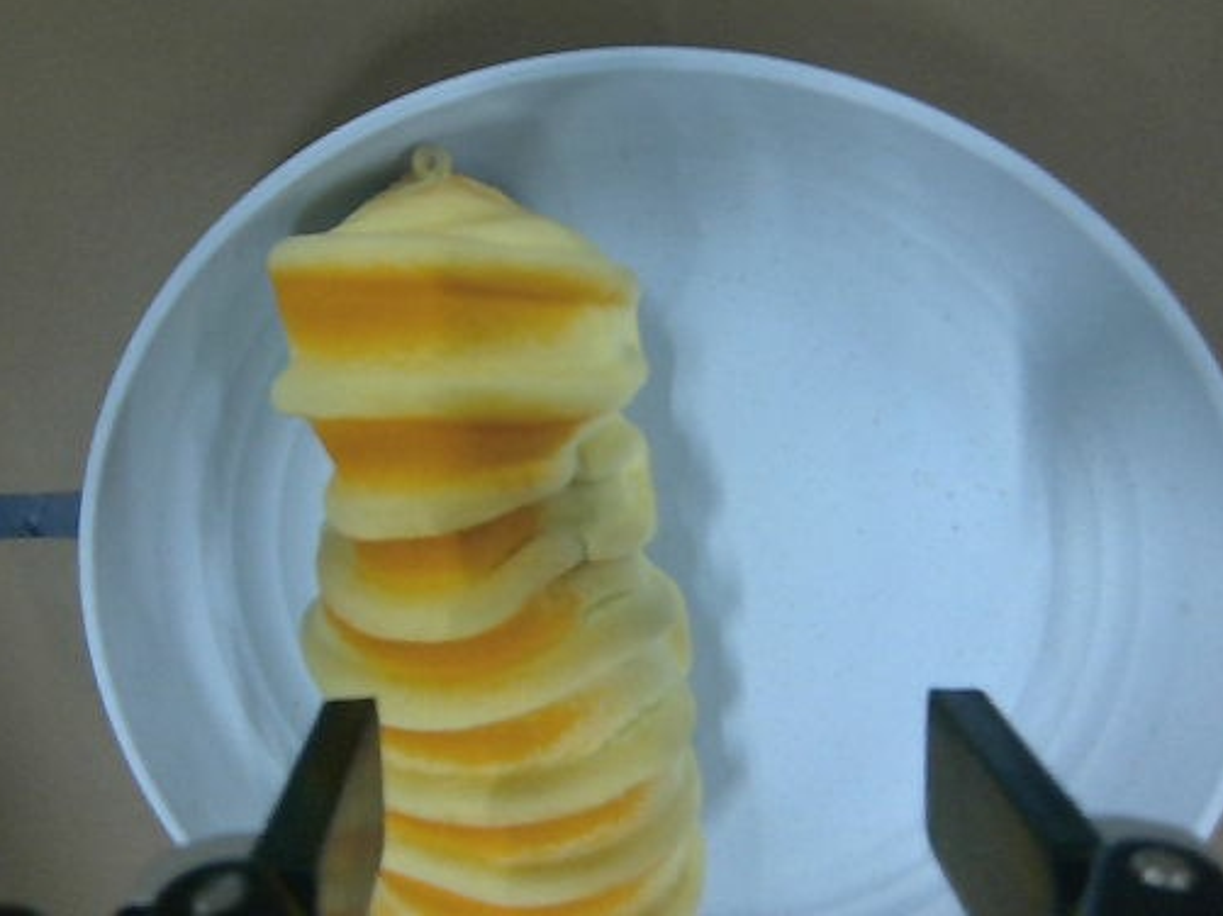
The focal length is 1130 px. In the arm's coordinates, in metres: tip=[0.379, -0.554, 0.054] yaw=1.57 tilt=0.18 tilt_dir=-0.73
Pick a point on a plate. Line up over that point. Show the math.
Plate: at (953, 454)
Spot straight below the gripper: (657, 649)
Offset right in the image ≈ 0.051 m
Offset up in the image ≈ 0.026 m
Image right, in the arm's axes = (cos(yaw), sin(yaw)) = (cos(1.57), sin(1.57)) = (0.001, 1.000)
Image up, in the arm's axes = (-sin(yaw), cos(yaw)) = (-1.000, 0.001)
Move = offset right × image right + offset up × image up = 0.051 × (0.001, 1.000) + 0.026 × (-1.000, 0.001) = (-0.026, 0.051) m
Target = tip + move = (0.379, -0.554) + (-0.026, 0.051) = (0.353, -0.503) m
Distance to move = √((-0.026)² + 0.051²) = 0.057 m
Lined up before moving (within 0.02 m)? 0.057 ≥ 0.02, so no
